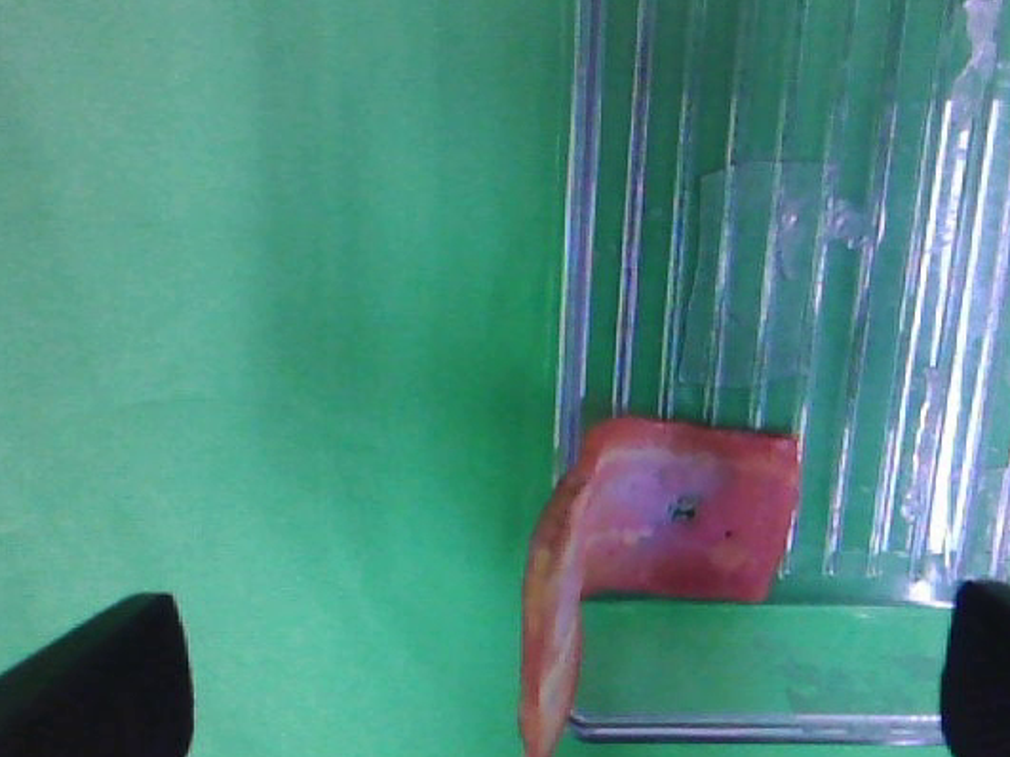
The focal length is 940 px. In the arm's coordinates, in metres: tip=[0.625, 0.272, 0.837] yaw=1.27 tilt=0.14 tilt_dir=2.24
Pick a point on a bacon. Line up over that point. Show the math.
Bacon: at (676, 512)
Going straight down, the gripper lands at: (553, 583)
Error right in the picture: about 0.036 m
Error up in the picture: about -0.019 m, after correcting for the viewing angle (in raw pixels, the point is above the landing spot)
Picture right, in the arm's axes = (cos(yaw), sin(yaw)) = (cos(1.27), sin(1.27)) = (0.296, 0.955)
Picture up, in the arm's axes = (-sin(yaw), cos(yaw)) = (-0.955, 0.296)
Move = error right * picture right + error up * picture up = 0.036 * (0.296, 0.955) + (-0.019) * (-0.955, 0.296) = (0.029, 0.029) m
Target = tip + move = (0.625, 0.272) + (0.029, 0.029) = (0.654, 0.301) m
Distance to move = sqrt(0.029^2 + 0.029^2) = 0.041 m
Lined up already (within 0.02 m)? 0.041 >= 0.02, so no
